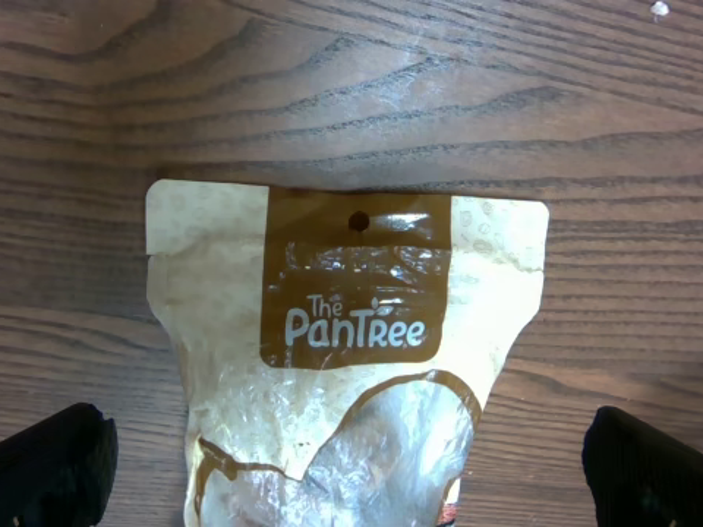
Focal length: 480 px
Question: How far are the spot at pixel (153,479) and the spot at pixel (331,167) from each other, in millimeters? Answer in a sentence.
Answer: The real-world distance between the spot at pixel (153,479) and the spot at pixel (331,167) is approximately 170 millimeters.

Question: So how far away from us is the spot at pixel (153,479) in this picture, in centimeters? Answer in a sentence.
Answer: The spot at pixel (153,479) lies at roughly 22.3 centimeters from the camera.

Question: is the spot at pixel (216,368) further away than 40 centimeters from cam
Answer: no

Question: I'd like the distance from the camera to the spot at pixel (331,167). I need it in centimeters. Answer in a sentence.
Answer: The distance from the camera to the spot at pixel (331,167) is 18.5 centimeters.

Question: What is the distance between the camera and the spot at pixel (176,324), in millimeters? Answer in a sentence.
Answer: The spot at pixel (176,324) has a depth from the camera of 174 millimeters.

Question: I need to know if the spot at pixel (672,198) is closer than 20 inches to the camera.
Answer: yes

